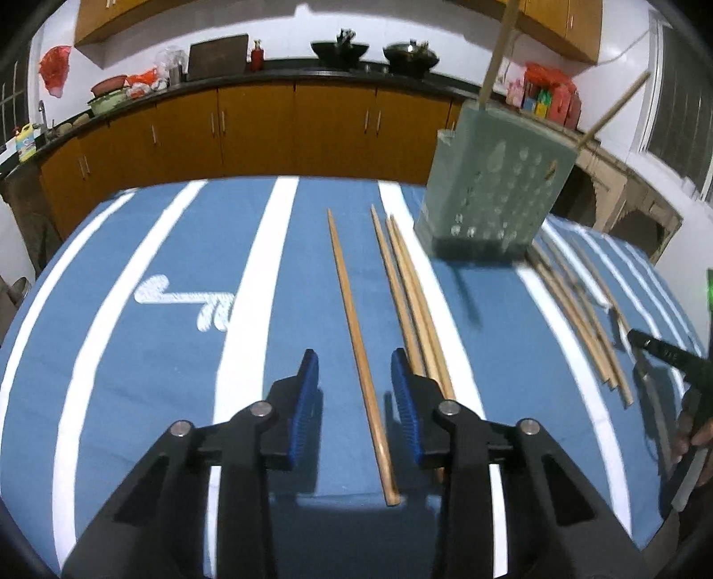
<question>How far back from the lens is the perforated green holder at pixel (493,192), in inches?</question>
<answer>7.9 inches</answer>
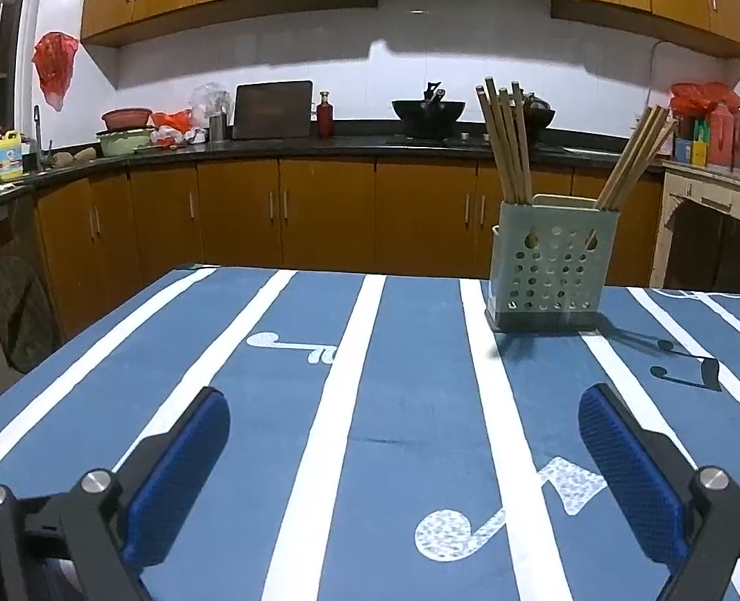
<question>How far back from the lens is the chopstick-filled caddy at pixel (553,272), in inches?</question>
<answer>16.7 inches</answer>
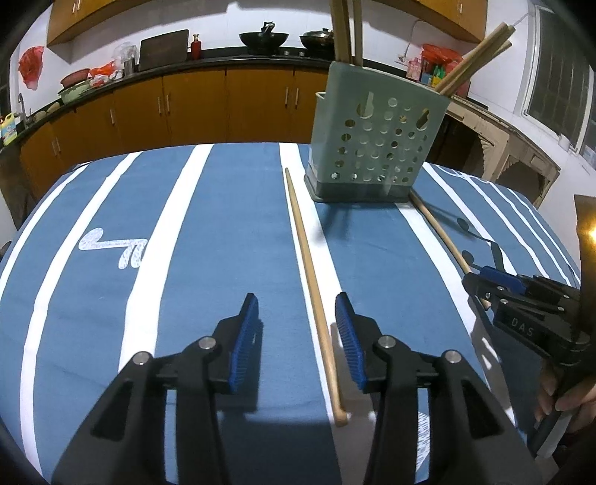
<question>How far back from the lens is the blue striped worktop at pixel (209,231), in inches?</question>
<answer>7.6 inches</answer>
